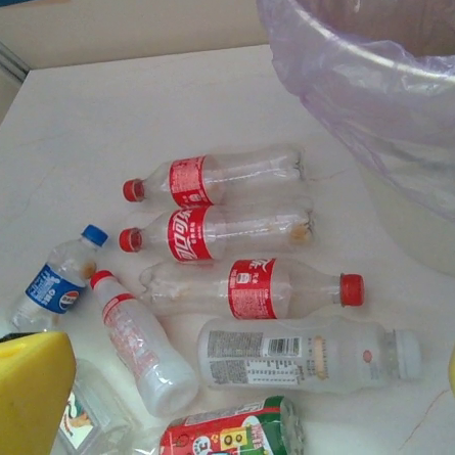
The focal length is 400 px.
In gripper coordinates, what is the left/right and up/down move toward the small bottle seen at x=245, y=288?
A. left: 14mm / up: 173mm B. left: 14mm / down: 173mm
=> B.
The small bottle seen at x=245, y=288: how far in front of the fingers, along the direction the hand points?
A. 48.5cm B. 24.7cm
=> B.
